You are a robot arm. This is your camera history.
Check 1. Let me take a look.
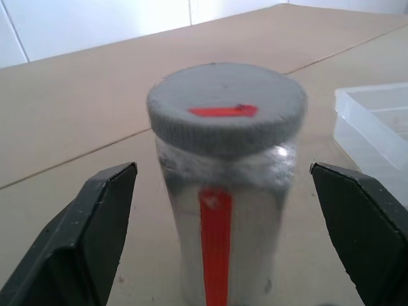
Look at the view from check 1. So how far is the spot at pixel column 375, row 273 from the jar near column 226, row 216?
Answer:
approximately 1.6 in
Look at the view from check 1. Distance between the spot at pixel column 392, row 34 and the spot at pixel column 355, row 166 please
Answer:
approximately 17.6 in
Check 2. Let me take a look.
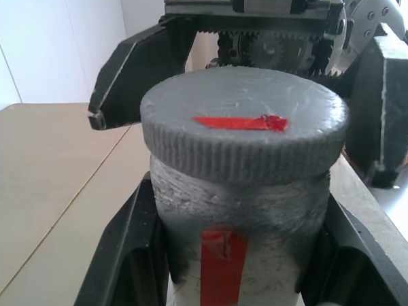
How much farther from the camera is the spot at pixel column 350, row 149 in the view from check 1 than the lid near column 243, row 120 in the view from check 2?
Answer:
6.4 in
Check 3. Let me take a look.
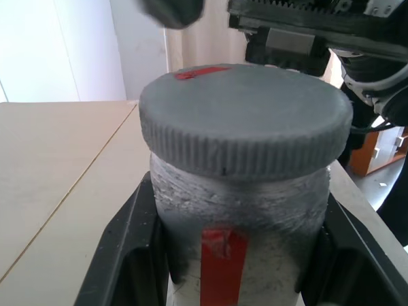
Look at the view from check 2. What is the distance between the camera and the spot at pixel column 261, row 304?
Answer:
approximately 2.7 in
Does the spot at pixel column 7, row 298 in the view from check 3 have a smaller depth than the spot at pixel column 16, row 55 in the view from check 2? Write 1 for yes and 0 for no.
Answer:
1
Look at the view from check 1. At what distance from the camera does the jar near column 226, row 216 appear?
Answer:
approximately 3.2 in
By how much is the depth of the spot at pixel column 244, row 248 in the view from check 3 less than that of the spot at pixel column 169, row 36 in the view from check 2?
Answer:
1.6 in
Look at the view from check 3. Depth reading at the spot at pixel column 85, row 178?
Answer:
approximately 15.6 in
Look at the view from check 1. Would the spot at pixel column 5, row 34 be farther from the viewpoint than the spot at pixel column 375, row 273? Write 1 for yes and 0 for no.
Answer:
1
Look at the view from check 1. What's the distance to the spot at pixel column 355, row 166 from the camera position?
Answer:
approximately 8.2 in
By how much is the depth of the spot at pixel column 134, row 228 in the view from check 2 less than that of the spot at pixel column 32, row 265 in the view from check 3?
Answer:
7.9 in
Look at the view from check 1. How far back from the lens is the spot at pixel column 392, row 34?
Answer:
approximately 19.9 in
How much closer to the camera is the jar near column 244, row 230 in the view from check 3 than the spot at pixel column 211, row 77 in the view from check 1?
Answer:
1.0 in
